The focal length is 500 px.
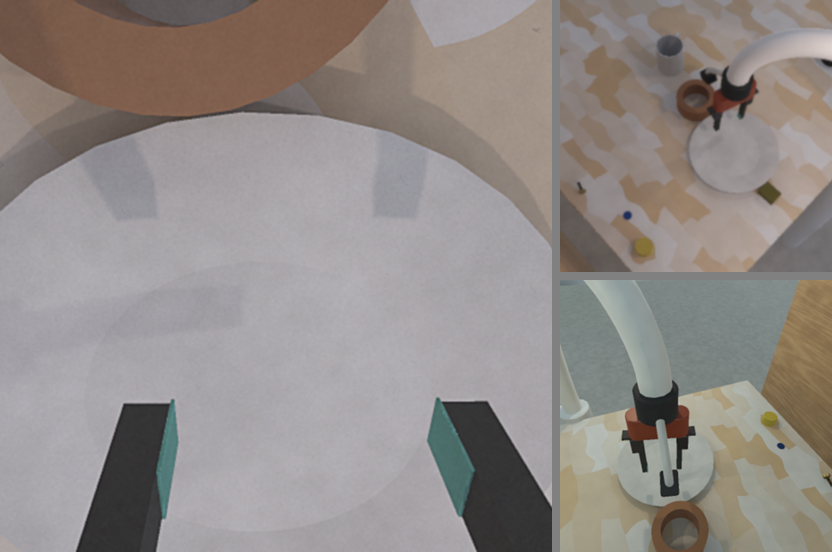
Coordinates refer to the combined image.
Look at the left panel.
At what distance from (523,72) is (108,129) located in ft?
0.421

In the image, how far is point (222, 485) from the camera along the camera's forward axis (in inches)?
8.82

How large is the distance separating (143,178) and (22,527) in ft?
0.546

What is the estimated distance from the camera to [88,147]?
0.521ft

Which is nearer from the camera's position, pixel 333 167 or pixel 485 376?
pixel 333 167

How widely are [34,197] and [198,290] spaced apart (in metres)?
0.062

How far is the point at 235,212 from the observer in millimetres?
160

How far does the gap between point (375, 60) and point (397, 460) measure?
0.162 metres

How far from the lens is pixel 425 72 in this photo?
0.154 meters

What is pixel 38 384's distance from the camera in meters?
0.188

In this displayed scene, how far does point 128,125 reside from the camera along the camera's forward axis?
0.513 ft

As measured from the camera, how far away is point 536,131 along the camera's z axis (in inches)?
6.47

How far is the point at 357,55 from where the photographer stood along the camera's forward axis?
0.496 feet

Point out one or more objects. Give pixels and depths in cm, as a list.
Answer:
- plate (253, 334): 18.9 cm

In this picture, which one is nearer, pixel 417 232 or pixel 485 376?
pixel 417 232

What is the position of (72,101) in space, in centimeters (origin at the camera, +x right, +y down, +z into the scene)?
(-6.3, -5.4, 15.2)

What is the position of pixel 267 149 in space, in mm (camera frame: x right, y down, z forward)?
(-3, -37, 146)
